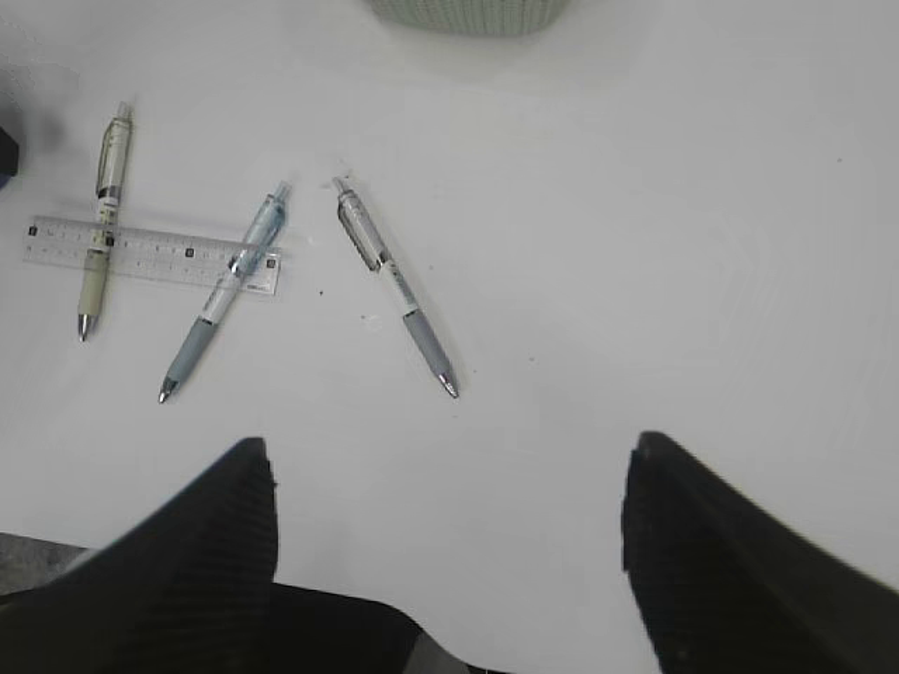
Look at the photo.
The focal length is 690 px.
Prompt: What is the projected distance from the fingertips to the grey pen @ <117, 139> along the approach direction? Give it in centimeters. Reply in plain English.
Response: The gripper's remaining advance to be level with the grey pen @ <117, 139> is 34.0 centimeters.

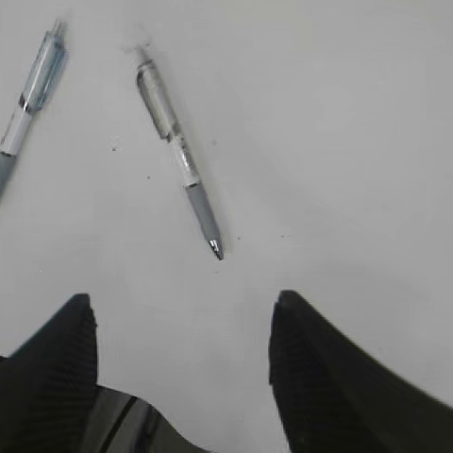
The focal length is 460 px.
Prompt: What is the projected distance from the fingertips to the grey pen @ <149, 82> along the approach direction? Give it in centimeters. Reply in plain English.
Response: The gripper's remaining advance to be level with the grey pen @ <149, 82> is 20.4 centimeters.

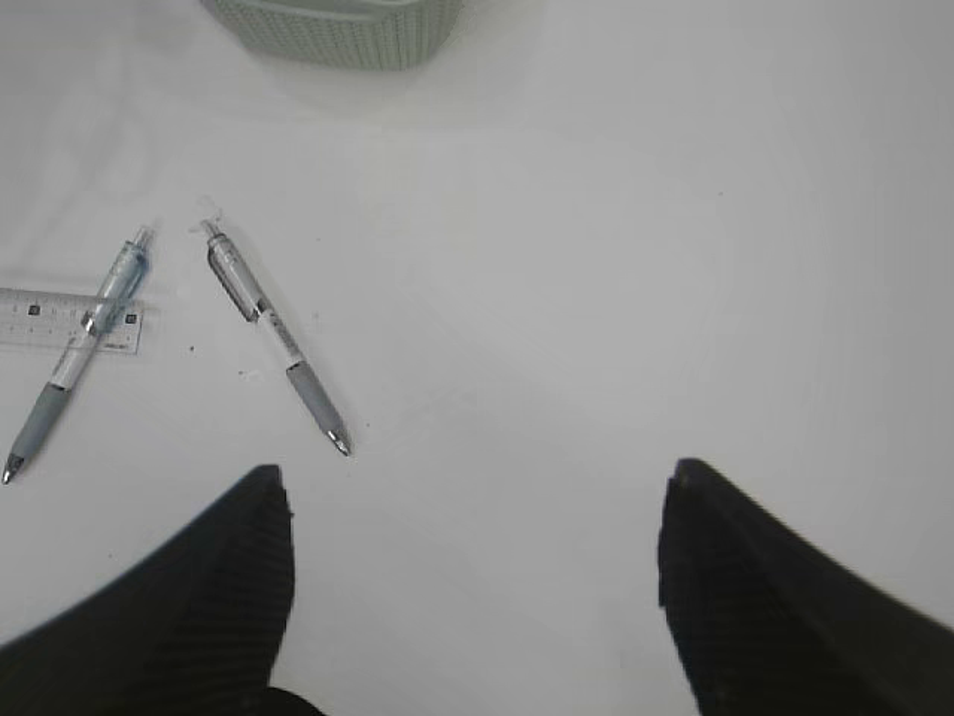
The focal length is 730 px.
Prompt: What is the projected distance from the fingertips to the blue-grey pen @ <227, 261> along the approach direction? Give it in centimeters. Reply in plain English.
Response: The gripper's remaining advance to be level with the blue-grey pen @ <227, 261> is 28.1 centimeters.

